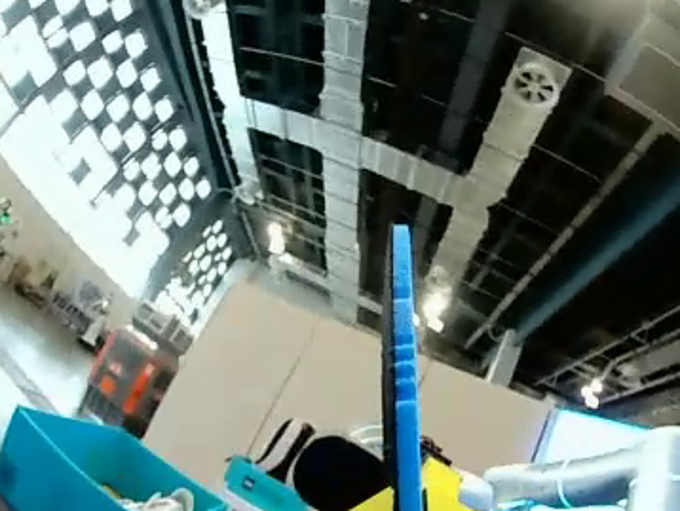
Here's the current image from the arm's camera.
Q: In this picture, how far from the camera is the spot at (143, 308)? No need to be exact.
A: About 14 ft.
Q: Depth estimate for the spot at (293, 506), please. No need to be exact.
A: About 5 ft.
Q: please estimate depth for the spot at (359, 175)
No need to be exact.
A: About 20 ft.
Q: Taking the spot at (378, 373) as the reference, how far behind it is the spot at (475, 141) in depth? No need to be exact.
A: About 8 ft.
